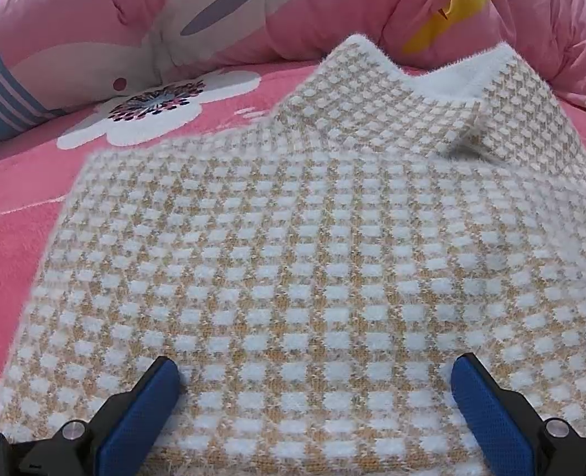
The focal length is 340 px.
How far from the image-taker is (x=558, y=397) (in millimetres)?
90

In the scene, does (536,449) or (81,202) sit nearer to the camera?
(536,449)

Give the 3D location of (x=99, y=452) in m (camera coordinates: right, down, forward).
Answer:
(-0.047, 0.049, 0.060)

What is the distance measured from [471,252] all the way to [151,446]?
0.14 meters

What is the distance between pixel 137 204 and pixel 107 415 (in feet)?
0.39

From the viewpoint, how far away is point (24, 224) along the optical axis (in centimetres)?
24.7

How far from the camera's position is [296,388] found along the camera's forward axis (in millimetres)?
108

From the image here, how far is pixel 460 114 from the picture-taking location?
8.91 inches

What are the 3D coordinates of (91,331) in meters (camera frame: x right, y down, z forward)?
(-0.084, 0.036, 0.120)

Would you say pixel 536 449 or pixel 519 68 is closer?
pixel 536 449

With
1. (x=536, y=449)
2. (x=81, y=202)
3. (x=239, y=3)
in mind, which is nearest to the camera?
(x=536, y=449)

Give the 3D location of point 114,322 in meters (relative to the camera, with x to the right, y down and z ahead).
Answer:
(-0.074, 0.033, 0.125)

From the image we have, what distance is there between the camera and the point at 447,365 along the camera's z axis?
0.11 meters

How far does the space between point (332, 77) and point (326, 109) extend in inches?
1.35

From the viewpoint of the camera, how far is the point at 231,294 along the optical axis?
136 mm

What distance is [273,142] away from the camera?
0.711 feet

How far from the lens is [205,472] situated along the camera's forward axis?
0.09 m

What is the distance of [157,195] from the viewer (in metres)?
0.17

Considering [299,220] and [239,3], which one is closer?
[299,220]

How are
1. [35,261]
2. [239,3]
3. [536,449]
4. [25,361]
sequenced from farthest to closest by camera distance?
[239,3]
[35,261]
[25,361]
[536,449]

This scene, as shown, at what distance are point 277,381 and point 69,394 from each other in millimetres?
81

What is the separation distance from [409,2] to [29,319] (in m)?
0.49

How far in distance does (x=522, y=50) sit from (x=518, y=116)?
0.970 ft
